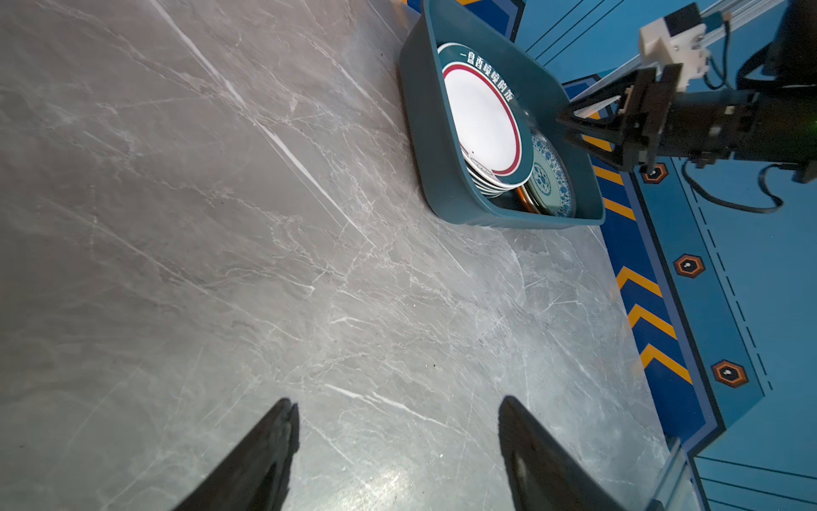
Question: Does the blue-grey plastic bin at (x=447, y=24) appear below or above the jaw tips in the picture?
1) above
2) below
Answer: 1

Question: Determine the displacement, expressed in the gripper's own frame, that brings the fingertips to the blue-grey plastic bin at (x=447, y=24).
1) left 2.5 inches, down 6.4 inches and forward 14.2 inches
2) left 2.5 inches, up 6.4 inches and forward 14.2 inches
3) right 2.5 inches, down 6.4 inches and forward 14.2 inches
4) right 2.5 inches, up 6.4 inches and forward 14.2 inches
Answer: 4

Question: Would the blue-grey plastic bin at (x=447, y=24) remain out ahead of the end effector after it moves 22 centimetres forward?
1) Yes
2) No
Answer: 1

